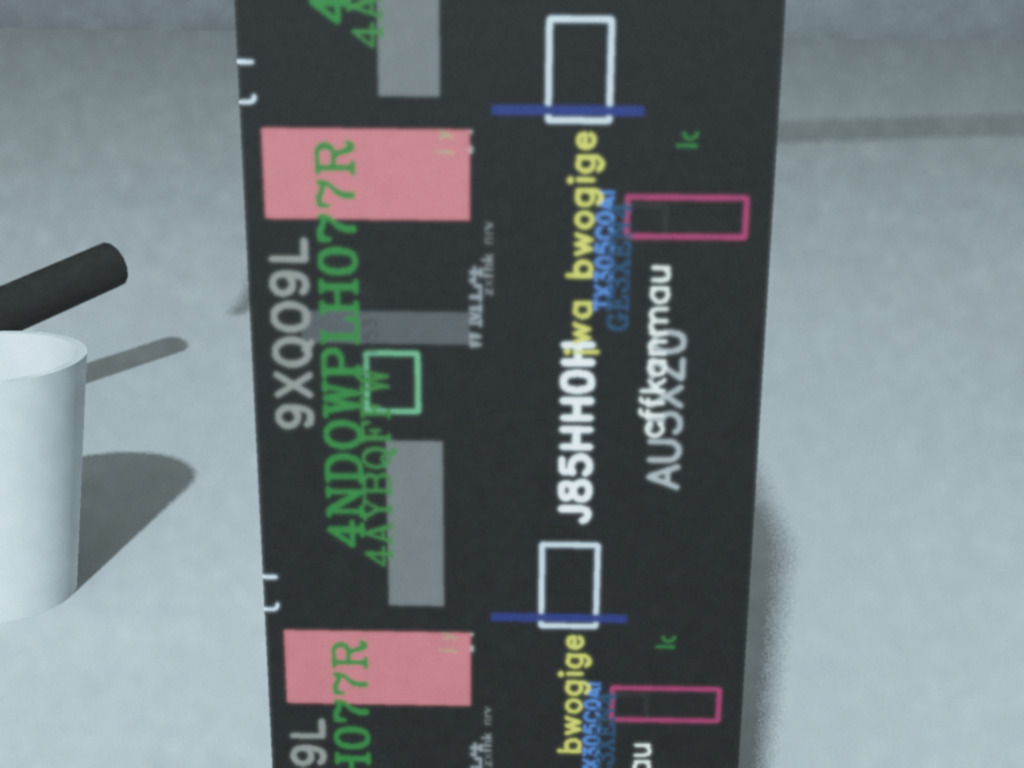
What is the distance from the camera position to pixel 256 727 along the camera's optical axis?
15.32 inches

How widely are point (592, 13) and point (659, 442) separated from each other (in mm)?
46

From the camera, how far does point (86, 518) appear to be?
20.95 inches

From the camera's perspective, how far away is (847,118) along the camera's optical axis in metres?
1.89

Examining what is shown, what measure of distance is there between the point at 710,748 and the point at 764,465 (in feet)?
1.44

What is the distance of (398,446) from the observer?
0.503 feet

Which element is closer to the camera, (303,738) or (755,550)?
(303,738)

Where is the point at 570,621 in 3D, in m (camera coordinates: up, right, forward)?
(-0.027, 0.007, 0.159)

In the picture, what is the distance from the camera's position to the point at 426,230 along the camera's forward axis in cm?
14.6

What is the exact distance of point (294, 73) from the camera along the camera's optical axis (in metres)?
0.14

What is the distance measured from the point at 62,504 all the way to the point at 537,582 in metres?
0.33

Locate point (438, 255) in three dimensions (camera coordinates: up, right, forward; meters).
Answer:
(0.014, -0.008, 0.147)

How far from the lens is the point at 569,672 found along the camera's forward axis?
0.528 ft

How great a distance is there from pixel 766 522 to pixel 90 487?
0.27 m

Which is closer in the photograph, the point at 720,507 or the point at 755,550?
the point at 720,507

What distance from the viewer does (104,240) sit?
3.442 feet

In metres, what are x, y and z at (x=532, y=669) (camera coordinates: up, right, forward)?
(-0.033, 0.002, 0.161)

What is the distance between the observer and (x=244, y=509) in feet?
1.78

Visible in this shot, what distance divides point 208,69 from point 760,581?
2.33 metres

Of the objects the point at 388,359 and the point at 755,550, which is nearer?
the point at 388,359
